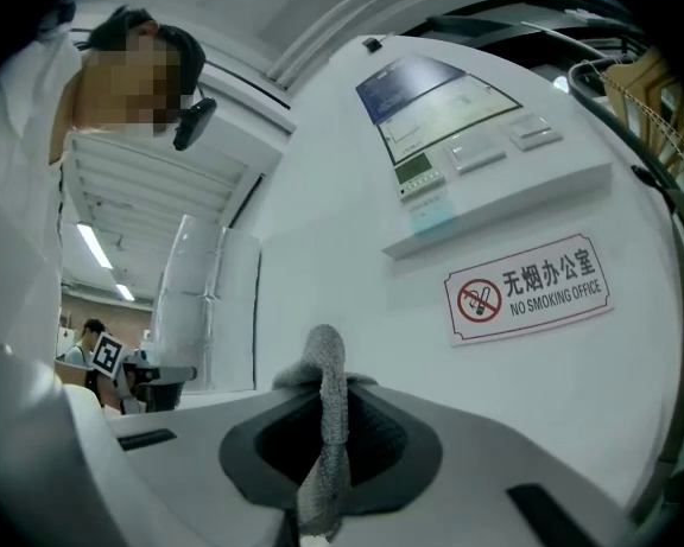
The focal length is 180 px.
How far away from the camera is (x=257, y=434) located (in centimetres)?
4.3

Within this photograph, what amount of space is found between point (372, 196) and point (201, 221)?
0.710m

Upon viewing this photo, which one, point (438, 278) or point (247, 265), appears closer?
point (438, 278)

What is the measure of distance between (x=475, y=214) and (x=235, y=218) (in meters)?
2.073

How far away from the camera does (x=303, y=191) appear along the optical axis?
72.5cm

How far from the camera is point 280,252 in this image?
2.305 ft

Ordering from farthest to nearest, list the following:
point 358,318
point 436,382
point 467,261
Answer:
point 358,318
point 467,261
point 436,382

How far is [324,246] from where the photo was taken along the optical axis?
0.519 m

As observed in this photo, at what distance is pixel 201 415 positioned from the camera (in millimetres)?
45

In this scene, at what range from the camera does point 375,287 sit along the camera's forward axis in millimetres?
368

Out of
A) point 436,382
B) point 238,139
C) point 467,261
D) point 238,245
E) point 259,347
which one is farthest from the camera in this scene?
point 238,139

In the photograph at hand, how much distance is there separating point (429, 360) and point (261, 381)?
0.591m

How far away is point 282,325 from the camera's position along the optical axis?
1.820 feet

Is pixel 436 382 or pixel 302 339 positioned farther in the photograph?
pixel 302 339

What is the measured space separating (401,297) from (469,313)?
0.122m

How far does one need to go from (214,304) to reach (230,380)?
293 millimetres

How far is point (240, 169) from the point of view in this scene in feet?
4.754

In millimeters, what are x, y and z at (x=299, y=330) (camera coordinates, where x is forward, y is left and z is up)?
(488, 122, -164)

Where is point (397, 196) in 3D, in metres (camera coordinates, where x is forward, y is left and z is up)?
(0.331, -0.108, 0.152)

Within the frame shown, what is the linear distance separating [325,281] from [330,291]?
35 mm

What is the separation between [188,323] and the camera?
487mm

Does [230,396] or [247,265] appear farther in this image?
[247,265]

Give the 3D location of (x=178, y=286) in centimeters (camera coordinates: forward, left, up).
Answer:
(50.2, 58.3, -3.6)
